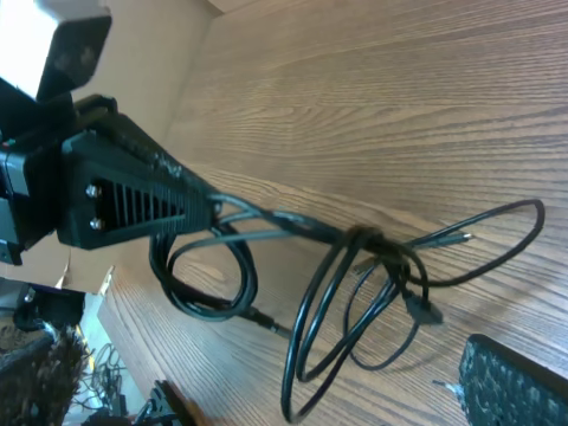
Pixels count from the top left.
The spot at <64, 297> lies at roughly 326.6 cm from the camera.
Along the camera's viewing axis, the spot at <187, 359> is 60.9 cm out.
Judging by eye, the spot at <539, 259> is 30.8 cm from the camera.
